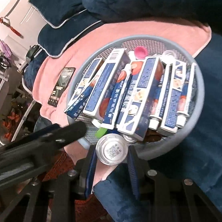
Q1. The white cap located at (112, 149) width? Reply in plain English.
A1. About 3.2 cm, judging by the image.

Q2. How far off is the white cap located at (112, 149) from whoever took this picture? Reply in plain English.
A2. It's 11.5 cm away.

